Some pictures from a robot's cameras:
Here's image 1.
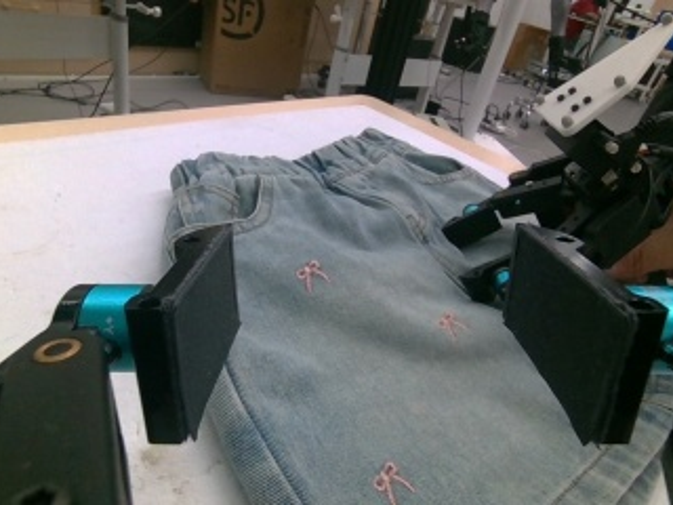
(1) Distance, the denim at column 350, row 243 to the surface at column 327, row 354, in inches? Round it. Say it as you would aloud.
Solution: four inches
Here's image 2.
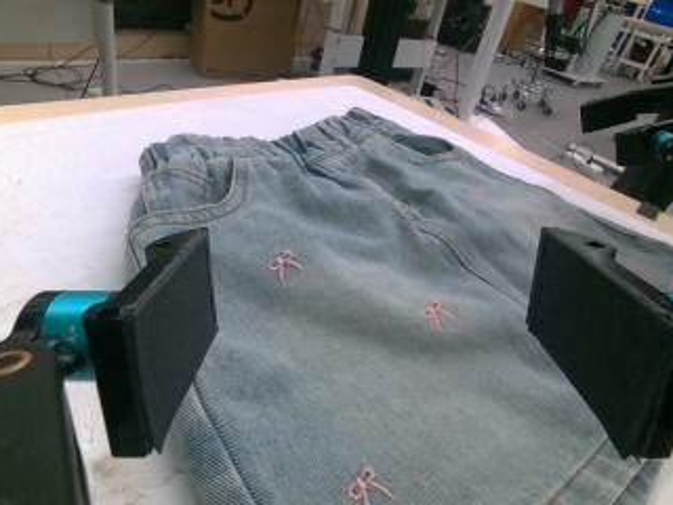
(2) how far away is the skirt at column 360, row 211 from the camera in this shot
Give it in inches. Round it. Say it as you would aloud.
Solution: twelve inches
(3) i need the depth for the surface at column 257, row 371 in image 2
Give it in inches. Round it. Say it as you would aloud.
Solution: eight inches
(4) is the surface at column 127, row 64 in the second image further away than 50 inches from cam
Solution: yes
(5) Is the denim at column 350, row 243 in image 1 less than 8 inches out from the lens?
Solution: no
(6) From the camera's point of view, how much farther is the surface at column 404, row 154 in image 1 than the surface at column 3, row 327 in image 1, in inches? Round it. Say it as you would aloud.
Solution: nine inches
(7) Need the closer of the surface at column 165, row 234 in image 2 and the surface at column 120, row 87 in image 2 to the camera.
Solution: the surface at column 165, row 234 in image 2
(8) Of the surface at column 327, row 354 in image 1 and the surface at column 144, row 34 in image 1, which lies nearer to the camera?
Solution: the surface at column 327, row 354 in image 1
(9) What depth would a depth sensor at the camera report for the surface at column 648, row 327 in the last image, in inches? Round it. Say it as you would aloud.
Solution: three inches
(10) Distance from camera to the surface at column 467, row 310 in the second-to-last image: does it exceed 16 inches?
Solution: no
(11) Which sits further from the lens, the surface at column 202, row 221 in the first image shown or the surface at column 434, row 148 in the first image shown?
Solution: the surface at column 434, row 148 in the first image shown
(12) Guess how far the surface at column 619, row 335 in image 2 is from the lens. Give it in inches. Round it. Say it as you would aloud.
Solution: three inches
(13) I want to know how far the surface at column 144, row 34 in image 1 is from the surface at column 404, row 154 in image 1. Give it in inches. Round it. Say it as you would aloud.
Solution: ninety-seven inches
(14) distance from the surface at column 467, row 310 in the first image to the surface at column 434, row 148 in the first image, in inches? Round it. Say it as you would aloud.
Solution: thirteen inches
